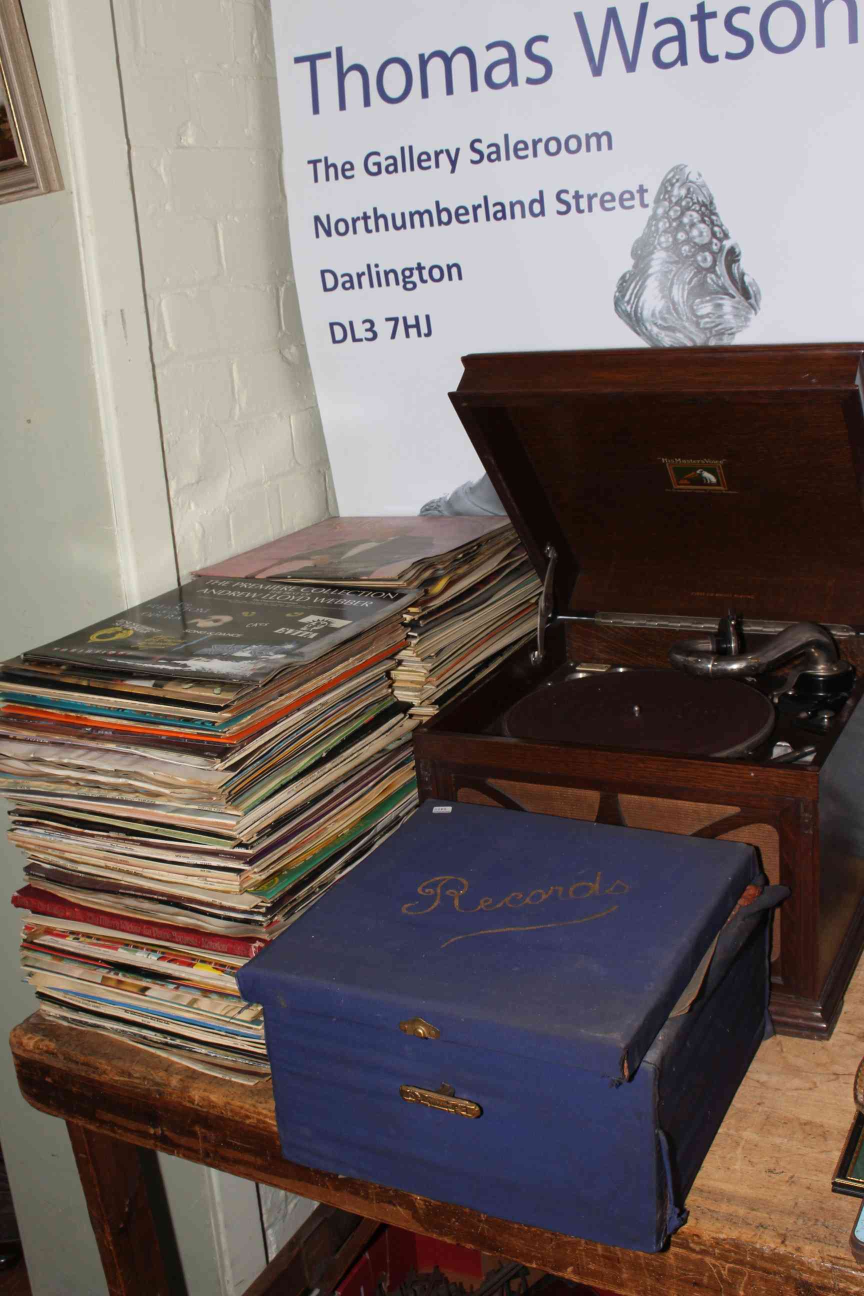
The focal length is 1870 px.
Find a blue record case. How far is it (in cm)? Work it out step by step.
Location: (522, 1019)
Endpoints: (270, 1038), (767, 999)
Size in pixels = √((767 − 270)² + (1038 − 999)²) = 499 px
Real size ≈ 36.5 cm
Depth = focal length × real size / size in pixels = 1870 × 36.5 / 499 = 136.8 cm
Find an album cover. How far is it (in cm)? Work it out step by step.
Location: (226, 629)
Endpoints: (27, 656), (412, 598)
Size in pixels = √((412 − 27)² + (656 − 598)²) = 389 px
Real size ≈ 34.0 cm
Depth = focal length × real size / size in pixels = 1870 × 34.0 / 389 = 163.4 cm
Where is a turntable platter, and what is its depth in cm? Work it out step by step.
Location: (647, 712)
Endpoints: (509, 712), (773, 717)
Size in pixels = √((773 − 509)² + (717 − 712)²) = 264 px
Real size ≈ 24.1 cm
Depth = focal length × real size / size in pixels = 1870 × 24.1 / 264 = 170.7 cm
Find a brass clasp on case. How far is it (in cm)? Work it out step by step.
Location: (441, 1100)
Endpoints: (399, 1089), (482, 1111)
Size in pixels = √((482 − 399)² + (1111 − 1089)²) = 86 px
Real size ≈ 6.2 cm
Depth = focal length × real size / size in pixels = 1870 × 6.2 / 86 = 134.8 cm
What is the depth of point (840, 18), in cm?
167.6
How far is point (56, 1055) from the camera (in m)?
1.65
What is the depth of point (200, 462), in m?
1.88
